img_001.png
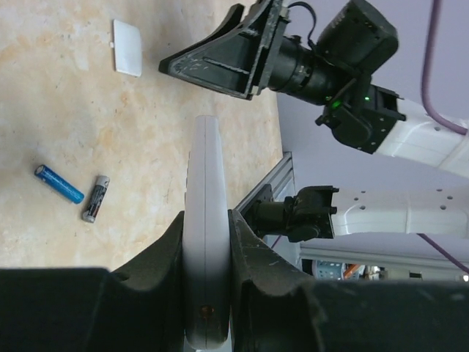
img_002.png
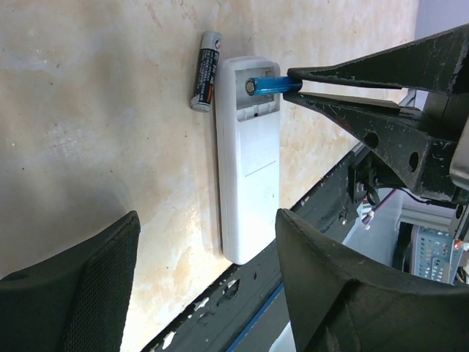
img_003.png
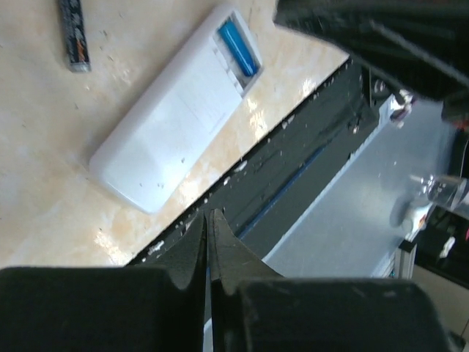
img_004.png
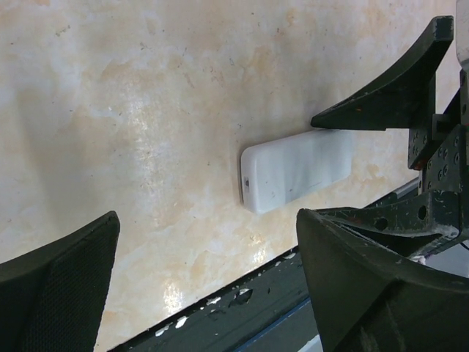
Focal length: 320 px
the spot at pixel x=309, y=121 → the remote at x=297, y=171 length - 6 cm
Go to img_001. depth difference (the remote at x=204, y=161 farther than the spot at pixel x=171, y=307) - 6 cm
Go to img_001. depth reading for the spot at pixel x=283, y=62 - 34 cm
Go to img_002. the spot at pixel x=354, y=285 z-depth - 7 cm
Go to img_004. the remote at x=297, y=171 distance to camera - 27 cm
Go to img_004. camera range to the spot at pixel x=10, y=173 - 15 cm
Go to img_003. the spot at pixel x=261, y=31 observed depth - 23 cm
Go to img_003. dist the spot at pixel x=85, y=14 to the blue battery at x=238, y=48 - 10 cm
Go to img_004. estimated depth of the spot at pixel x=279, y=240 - 30 cm
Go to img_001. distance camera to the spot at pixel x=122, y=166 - 30 cm
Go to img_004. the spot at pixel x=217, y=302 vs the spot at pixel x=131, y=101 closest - The spot at pixel x=131, y=101
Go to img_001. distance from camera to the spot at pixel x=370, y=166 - 81 cm
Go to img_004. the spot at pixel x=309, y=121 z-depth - 30 cm
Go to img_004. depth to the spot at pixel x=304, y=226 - 14 cm
